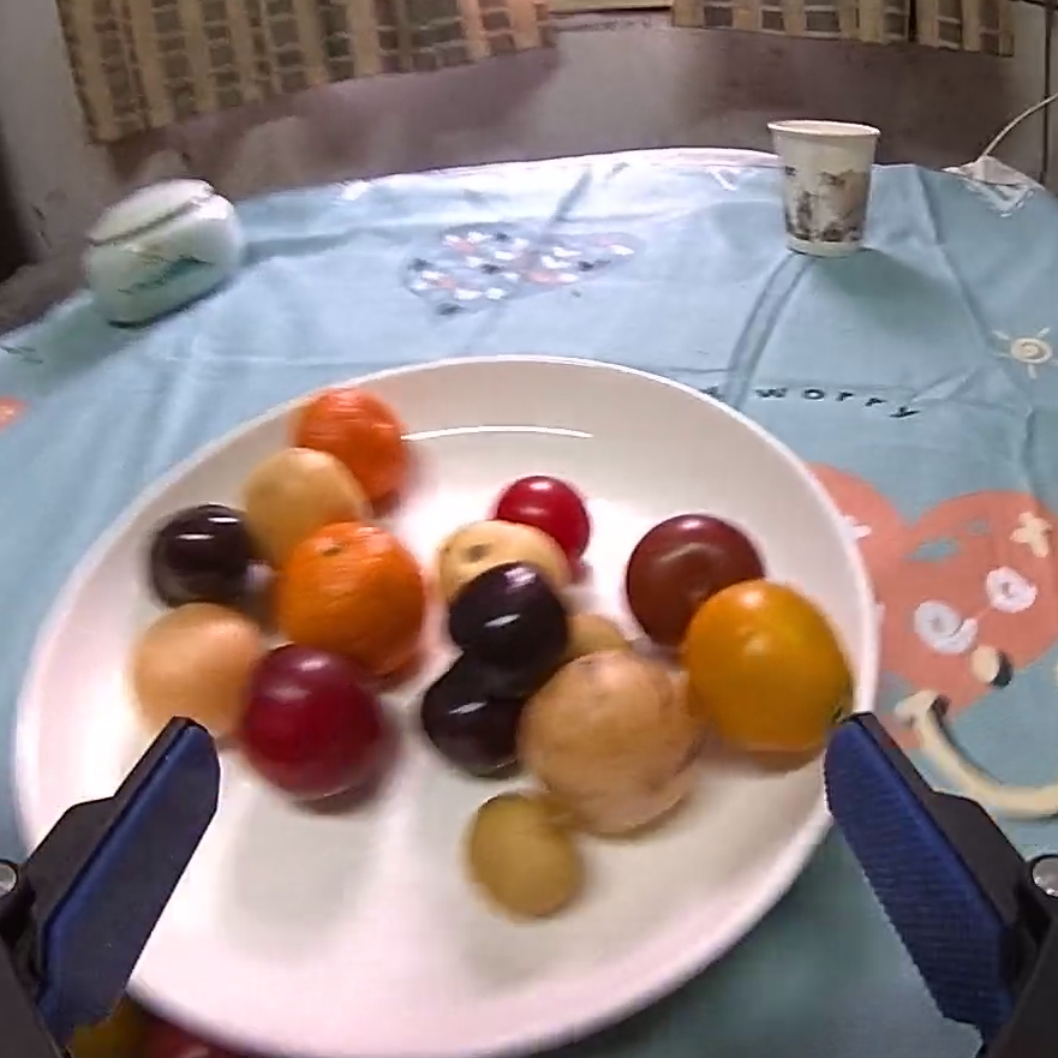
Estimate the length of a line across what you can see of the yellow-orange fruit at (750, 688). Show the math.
Real span ≈ 3.7 cm
Edges: (712, 734), (818, 609)
Span in the image = √((818 − 712)² + (734 − 609)²) = 164 px
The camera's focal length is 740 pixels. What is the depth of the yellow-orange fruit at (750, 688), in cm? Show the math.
Depth = focal length × real span / span in the image = 740 × 3.7 / 164 = 16.7 cm
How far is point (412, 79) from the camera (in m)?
1.030
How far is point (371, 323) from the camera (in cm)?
43.5
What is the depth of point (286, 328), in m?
0.451
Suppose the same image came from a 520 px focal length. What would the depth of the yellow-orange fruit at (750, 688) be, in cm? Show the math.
Depth = focal length × real span / span in the image = 520 × 3.7 / 164 = 11.7 cm
